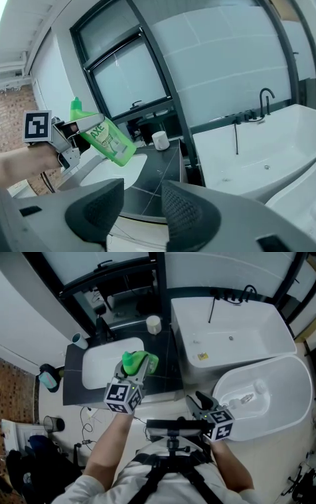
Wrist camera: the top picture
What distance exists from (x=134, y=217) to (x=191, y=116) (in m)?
1.042

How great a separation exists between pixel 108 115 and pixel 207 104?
121.0cm

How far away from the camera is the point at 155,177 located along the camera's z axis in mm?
379

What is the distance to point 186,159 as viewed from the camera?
1.285 meters

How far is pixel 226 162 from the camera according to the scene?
0.545 metres

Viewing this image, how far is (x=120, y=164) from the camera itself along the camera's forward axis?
257 millimetres

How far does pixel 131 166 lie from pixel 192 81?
968 millimetres

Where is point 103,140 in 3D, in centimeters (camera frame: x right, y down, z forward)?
(-14.0, 3.8, 23.4)

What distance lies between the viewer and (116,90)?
1131 mm

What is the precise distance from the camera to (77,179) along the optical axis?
1.641ft

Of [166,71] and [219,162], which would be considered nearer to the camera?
[219,162]

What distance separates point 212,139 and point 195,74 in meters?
0.652

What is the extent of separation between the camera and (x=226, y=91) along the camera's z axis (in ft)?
3.099

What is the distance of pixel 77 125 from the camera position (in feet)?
0.596

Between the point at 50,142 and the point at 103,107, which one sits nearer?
the point at 50,142

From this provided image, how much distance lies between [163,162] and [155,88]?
0.827 m

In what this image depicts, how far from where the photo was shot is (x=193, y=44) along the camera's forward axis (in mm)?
845

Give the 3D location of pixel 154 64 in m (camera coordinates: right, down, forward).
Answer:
(-0.023, -0.635, 0.943)

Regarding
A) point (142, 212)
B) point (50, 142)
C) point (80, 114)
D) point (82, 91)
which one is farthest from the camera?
point (82, 91)

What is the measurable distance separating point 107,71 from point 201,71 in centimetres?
108.1

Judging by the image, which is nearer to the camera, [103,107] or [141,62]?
[141,62]

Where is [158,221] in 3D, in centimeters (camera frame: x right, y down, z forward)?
(1.1, 28.7, 23.0)

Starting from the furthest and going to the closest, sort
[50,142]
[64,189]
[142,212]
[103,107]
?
1. [103,107]
2. [64,189]
3. [142,212]
4. [50,142]
